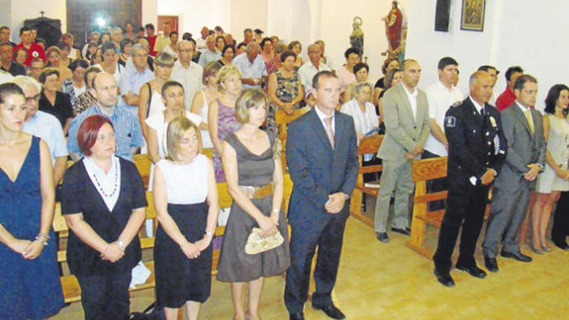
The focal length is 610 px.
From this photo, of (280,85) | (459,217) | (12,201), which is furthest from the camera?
(280,85)

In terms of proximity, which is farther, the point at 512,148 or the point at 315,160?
the point at 512,148

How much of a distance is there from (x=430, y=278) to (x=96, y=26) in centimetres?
1266

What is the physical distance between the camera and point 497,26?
7.12 m

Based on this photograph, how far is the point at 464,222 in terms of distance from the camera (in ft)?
15.8

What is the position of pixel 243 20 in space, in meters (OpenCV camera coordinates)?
(-1.23, -4.20, 18.23)

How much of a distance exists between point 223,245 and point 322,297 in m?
0.93

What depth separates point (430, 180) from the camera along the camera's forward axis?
6.27m

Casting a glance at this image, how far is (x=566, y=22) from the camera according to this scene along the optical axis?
655 cm

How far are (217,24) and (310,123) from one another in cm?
1624

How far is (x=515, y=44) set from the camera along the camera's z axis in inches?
275

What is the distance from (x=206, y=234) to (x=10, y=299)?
3.54 ft

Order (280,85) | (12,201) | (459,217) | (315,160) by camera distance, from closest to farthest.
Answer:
1. (12,201)
2. (315,160)
3. (459,217)
4. (280,85)

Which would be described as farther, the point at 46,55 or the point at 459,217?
the point at 46,55

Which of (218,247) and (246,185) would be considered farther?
(218,247)

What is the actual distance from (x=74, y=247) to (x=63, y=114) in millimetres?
2518

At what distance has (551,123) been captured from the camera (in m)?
5.40

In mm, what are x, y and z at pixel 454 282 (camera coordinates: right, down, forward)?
(1342, 966, 4797)

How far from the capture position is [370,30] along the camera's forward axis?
14.4 m

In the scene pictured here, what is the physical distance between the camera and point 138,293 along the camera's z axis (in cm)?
441

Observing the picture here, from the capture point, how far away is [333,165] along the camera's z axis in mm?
3893

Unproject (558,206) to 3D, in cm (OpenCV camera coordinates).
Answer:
(262, 44, 579)

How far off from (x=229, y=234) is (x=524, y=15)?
4.96m
